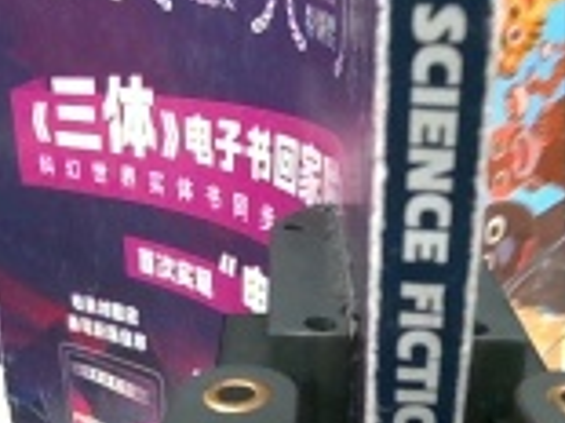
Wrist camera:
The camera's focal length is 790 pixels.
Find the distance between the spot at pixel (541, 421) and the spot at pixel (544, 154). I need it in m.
0.313 m
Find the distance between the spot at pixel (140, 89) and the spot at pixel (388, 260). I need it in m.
0.121 m
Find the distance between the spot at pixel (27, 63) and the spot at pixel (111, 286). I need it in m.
0.054 m
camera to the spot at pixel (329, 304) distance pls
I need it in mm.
85 mm
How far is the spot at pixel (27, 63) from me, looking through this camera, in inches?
7.2 in
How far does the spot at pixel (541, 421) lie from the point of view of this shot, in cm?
7.0 cm
